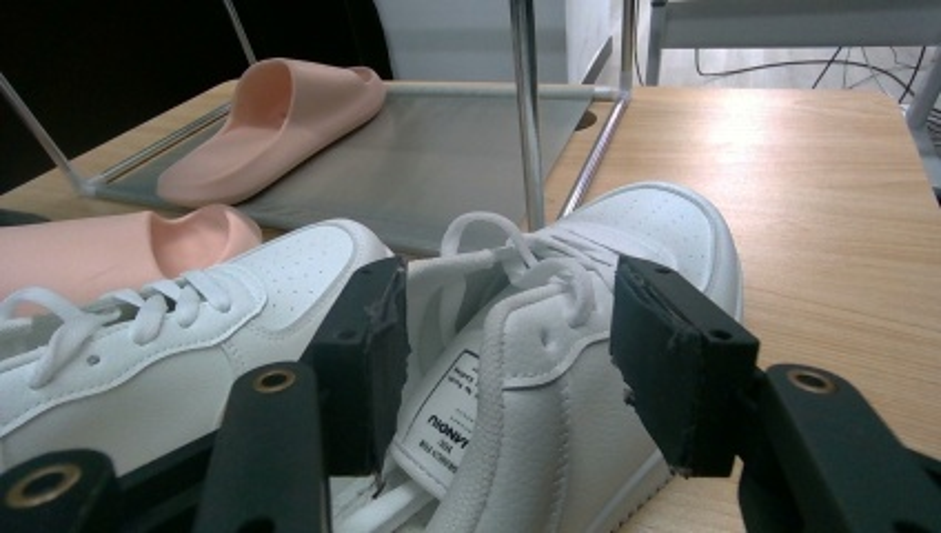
Question: On the screen, to get to the tongue label, which vertical direction does the slipper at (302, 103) need to take?
Answer: down

Question: Does the slipper have to move left or right to be centred horizontally in the picture?
Answer: right

Question: The tongue label is where the slipper needs to go. Does it have to move closer to the camera or farther from the camera?
Answer: closer

